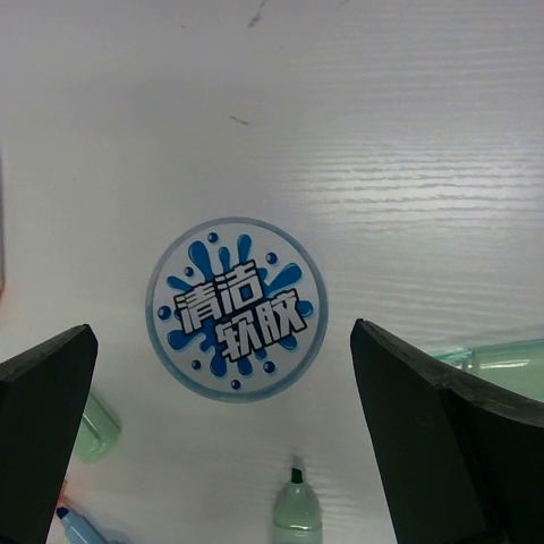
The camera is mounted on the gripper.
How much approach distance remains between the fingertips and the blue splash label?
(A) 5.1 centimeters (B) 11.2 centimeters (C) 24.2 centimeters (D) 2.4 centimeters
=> (A) 5.1 centimeters
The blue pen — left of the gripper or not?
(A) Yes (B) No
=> (A) Yes
